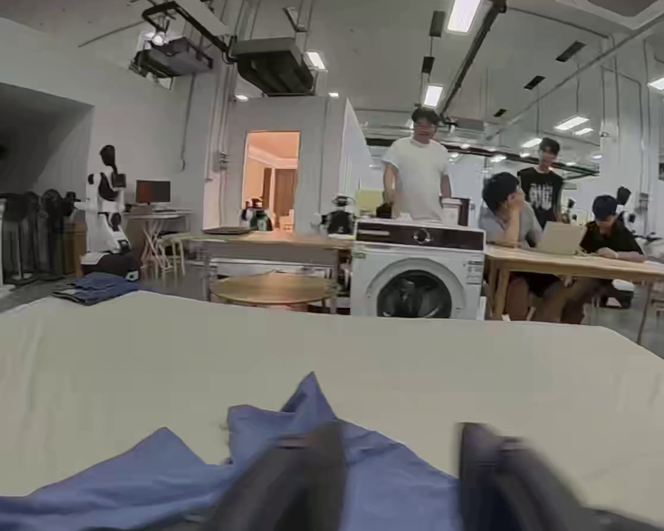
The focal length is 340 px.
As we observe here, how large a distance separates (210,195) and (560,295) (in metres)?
5.929

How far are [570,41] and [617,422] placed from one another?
8289mm

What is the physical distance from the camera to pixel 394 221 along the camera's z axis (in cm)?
144.3

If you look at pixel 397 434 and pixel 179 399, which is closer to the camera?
pixel 397 434

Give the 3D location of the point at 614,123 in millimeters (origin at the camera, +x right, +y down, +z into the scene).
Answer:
(5279, -2895, 4591)

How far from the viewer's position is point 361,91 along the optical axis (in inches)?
347.10

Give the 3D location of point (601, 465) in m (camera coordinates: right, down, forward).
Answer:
(0.355, 0.279, 0.305)

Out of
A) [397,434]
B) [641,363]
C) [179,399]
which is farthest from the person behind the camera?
[641,363]

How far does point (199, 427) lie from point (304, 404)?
0.163 meters

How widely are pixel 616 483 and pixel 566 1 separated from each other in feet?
12.944

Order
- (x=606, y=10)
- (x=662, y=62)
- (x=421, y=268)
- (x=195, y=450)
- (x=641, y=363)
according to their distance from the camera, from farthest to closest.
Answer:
1. (x=662, y=62)
2. (x=606, y=10)
3. (x=421, y=268)
4. (x=641, y=363)
5. (x=195, y=450)

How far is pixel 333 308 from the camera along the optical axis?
182.9 centimetres

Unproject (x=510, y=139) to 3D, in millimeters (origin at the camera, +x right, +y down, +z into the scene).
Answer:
(4932, -3703, 8297)

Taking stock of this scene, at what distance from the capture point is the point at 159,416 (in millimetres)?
451

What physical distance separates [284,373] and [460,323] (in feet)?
1.923

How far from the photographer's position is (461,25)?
11.205 ft

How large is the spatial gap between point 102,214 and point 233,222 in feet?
11.209

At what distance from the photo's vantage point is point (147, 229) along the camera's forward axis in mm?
4458

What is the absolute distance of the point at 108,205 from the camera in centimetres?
335.3

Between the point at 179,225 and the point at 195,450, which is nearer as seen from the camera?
the point at 195,450

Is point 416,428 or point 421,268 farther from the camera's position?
point 421,268

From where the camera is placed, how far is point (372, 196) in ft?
24.363

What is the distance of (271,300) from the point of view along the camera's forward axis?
1700 mm
